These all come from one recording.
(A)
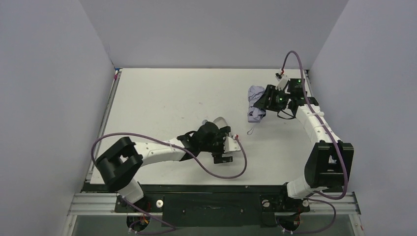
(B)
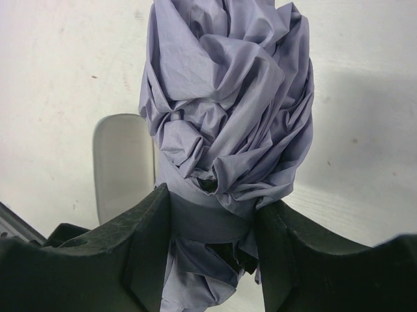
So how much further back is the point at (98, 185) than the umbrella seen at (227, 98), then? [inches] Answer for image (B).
roughly 9.9 inches
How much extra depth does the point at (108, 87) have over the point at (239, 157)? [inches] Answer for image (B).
roughly 13.5 inches
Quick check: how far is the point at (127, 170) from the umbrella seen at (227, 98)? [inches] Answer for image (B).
roughly 11.7 inches
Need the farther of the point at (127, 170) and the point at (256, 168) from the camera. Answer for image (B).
the point at (127, 170)
